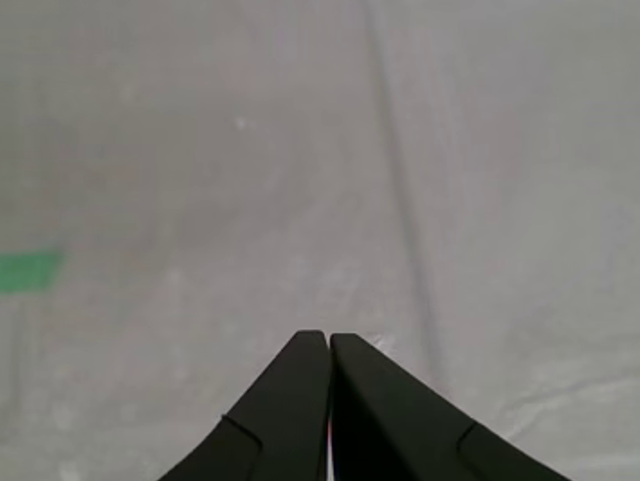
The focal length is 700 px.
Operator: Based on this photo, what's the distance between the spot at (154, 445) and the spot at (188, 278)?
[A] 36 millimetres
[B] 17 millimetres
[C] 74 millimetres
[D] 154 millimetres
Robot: C
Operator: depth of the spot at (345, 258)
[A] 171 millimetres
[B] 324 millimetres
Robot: B
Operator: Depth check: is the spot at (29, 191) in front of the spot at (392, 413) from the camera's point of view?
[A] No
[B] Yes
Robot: A
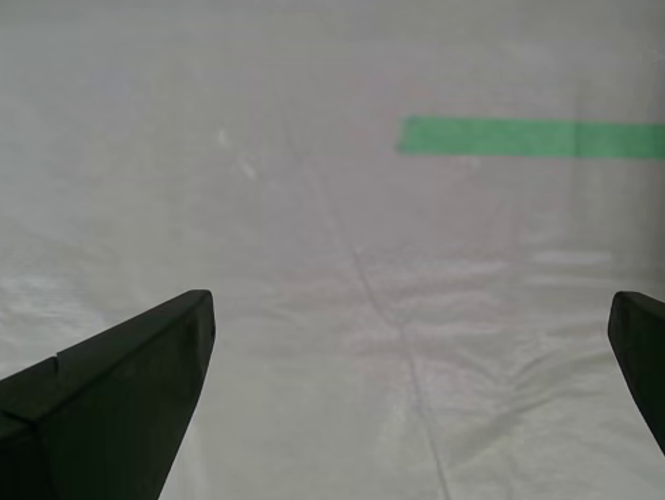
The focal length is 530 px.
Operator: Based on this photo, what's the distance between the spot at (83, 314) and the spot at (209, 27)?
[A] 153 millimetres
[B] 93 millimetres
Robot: A
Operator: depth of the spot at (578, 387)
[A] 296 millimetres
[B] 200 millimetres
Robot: A
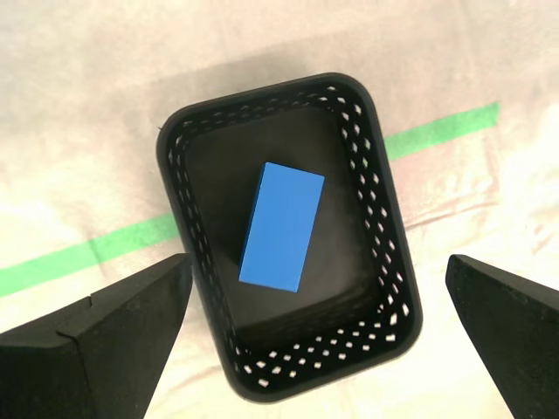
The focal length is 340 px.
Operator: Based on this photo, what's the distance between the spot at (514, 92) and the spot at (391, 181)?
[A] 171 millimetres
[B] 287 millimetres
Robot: A
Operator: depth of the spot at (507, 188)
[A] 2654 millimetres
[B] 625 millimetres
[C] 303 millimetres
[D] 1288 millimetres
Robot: C
